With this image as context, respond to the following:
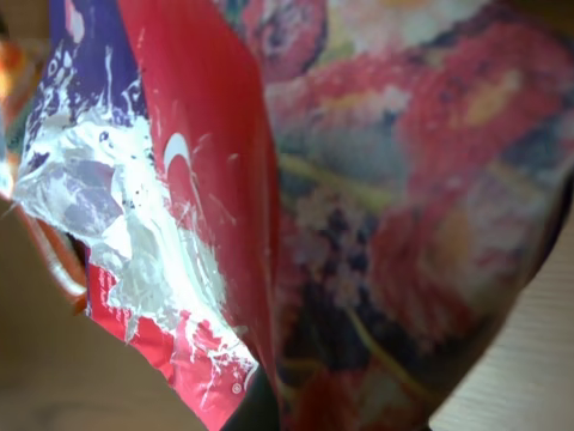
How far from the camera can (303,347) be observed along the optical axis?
7.1cm

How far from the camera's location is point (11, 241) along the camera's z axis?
0.292 meters

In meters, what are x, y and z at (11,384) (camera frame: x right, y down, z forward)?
(-0.235, 0.145, 0.345)

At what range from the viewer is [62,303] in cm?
28.8

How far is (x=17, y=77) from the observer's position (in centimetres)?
17.8

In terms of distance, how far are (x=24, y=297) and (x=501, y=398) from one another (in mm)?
326

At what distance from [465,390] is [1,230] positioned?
322mm

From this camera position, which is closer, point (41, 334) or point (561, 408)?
point (561, 408)

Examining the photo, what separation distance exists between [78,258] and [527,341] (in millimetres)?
246

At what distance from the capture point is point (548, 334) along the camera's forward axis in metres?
0.157

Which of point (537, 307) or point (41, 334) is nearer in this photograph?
point (537, 307)

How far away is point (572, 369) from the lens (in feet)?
0.514

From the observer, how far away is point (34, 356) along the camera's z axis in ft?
1.050

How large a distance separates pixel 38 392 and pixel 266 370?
35.0 centimetres

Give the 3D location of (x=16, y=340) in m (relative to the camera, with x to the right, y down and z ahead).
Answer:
(-0.217, 0.101, 0.324)

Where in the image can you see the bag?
[411, 180]

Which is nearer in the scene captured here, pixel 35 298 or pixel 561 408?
pixel 561 408

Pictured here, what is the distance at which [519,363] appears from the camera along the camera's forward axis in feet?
0.541
